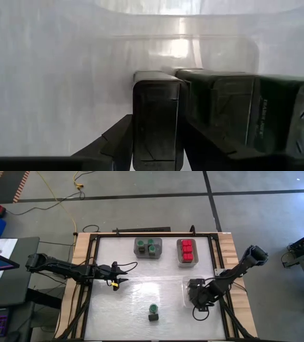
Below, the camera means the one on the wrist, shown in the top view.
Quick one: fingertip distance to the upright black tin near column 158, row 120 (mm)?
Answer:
13
